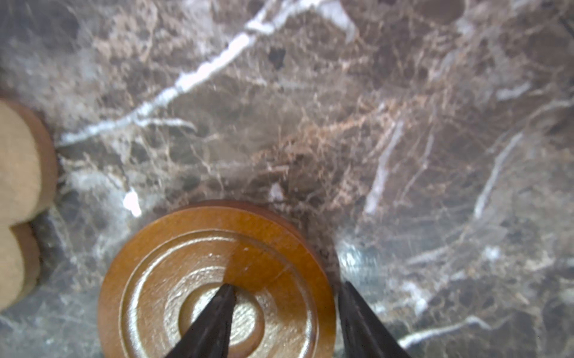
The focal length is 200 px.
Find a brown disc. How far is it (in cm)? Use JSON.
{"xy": [216, 242], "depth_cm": 8.6}
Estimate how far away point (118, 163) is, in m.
0.092
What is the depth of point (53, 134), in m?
0.090
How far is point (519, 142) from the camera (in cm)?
9.4
